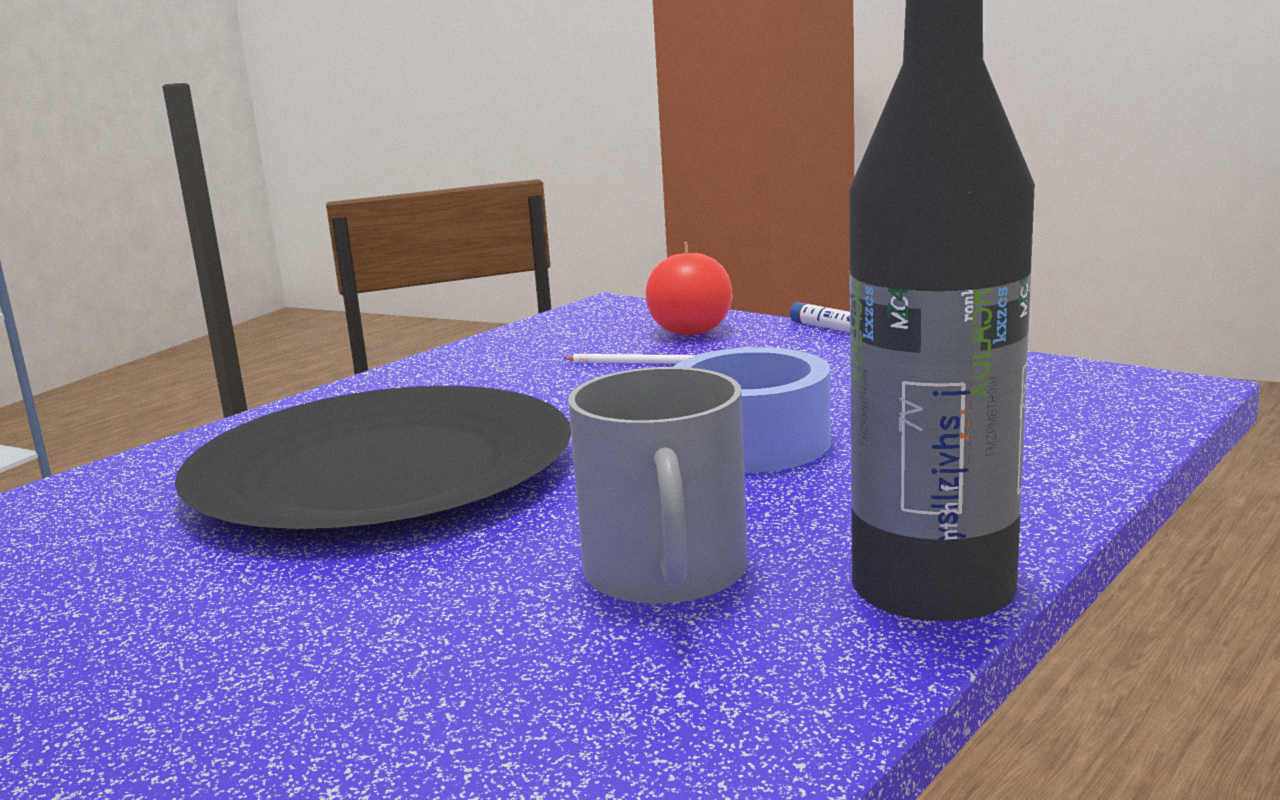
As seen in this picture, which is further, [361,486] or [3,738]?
[361,486]

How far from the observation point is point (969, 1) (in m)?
0.47

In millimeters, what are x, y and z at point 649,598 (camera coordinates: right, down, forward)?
(4, 93, 558)

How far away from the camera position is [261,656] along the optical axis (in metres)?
0.53

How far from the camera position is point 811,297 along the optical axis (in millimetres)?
3063

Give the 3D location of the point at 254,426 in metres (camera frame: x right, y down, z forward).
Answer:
(-0.257, 0.018, 0.792)

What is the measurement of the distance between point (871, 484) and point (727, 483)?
6.8 cm

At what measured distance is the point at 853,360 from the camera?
522 millimetres

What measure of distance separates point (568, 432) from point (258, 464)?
0.644ft

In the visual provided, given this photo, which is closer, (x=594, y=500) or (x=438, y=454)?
(x=594, y=500)

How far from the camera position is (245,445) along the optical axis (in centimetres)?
76.6

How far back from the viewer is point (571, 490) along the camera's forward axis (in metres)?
0.69

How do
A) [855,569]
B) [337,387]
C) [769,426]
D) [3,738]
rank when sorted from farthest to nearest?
[337,387]
[769,426]
[855,569]
[3,738]

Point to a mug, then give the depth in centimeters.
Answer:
[634,472], 53.8 centimeters

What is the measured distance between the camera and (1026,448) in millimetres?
710

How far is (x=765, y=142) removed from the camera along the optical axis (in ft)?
9.21

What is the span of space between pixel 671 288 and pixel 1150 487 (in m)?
0.42

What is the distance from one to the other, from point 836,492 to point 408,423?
30.5 cm
